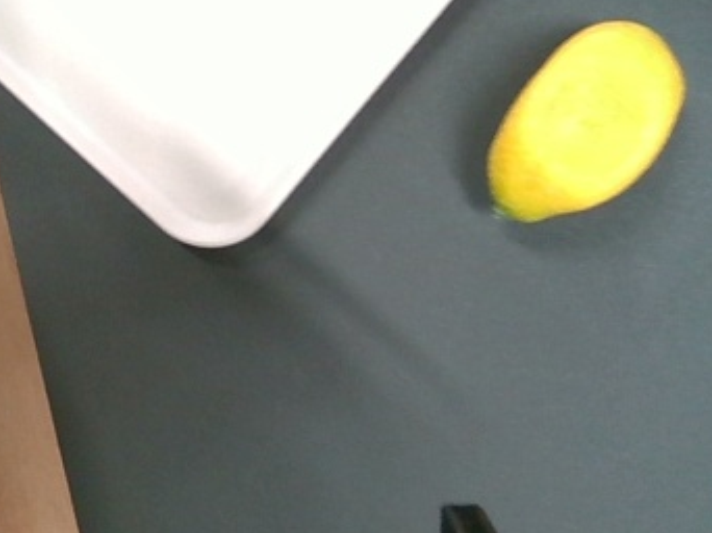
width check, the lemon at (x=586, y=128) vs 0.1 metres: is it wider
no

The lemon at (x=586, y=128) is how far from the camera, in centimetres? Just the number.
29.6

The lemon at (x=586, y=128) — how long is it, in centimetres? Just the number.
8.5

